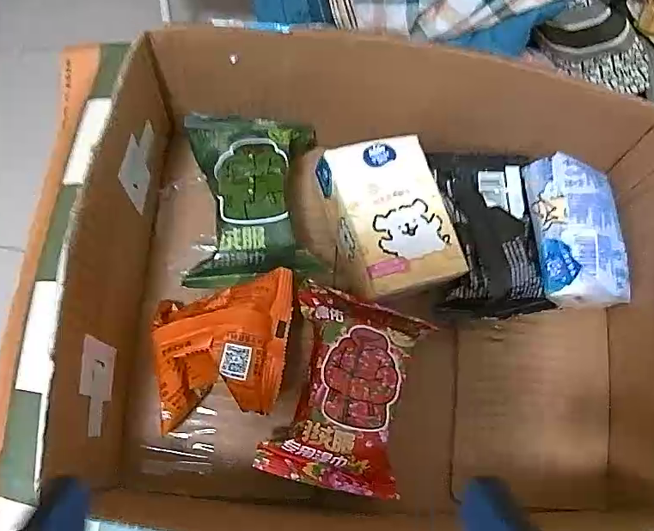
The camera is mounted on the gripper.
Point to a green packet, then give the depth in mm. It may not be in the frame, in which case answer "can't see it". (252, 196), 290 millimeters
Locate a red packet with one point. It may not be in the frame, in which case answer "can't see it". (351, 398)
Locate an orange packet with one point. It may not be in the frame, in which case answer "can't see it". (222, 350)
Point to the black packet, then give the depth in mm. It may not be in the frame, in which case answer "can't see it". (492, 239), 327 millimeters
